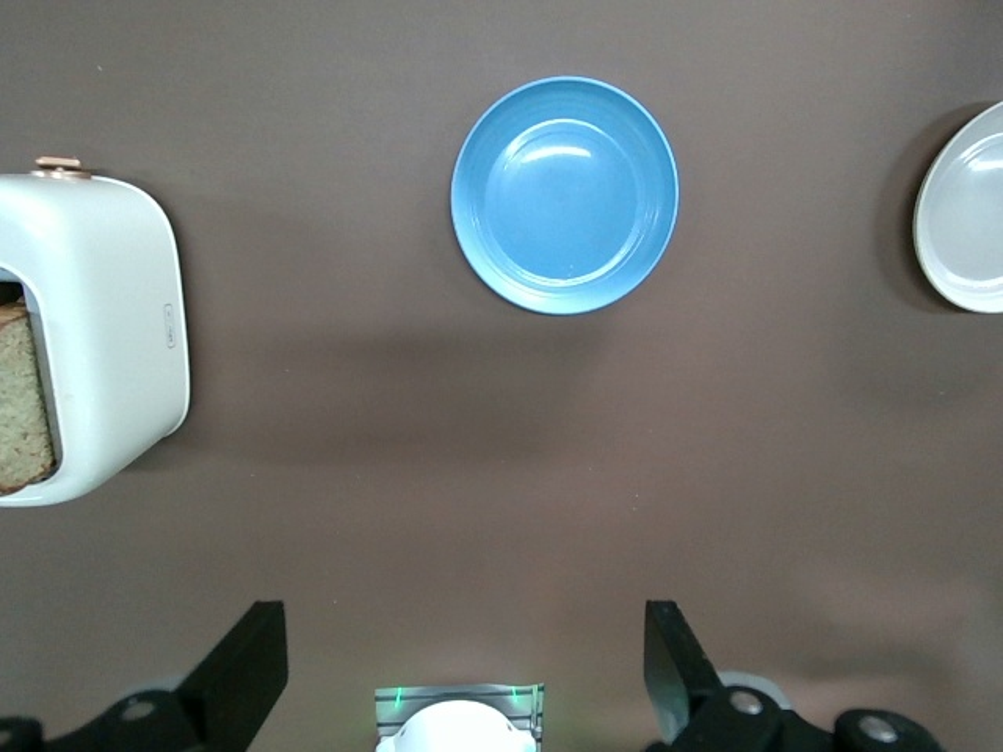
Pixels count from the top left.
[request] For grasp planning: is the width of the blue plate @ [566, 180] less than 0.09 m? Write 1 for yes and 0 for no.
[reply] 0
[request] To get the blue plate @ [566, 180] onto the bread slice, is the required image direction down or up?
[reply] down
[request] Determine whether the bread slice must move left or right to become horizontally centred in the image.
[reply] right
[request] Against the bread slice, is the blue plate @ [566, 180] positioned right or left in this shot?
[reply] right
